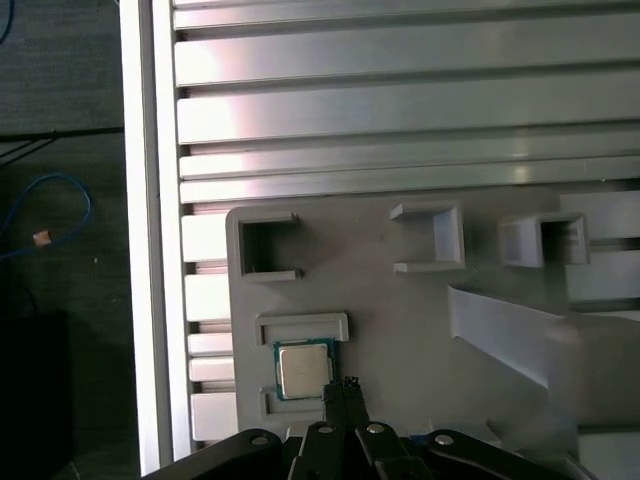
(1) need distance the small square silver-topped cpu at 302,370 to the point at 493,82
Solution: Best guess: 22.6 centimetres.
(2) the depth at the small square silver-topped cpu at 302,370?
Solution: The camera is 24.2 centimetres from the small square silver-topped cpu at 302,370.
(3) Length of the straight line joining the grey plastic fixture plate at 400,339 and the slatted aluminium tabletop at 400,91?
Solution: Around 16.4 centimetres, point to point.
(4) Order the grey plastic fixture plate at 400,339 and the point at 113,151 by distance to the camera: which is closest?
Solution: The grey plastic fixture plate at 400,339 is nearer.
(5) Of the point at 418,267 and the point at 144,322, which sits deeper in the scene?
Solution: The point at 144,322 is deeper.
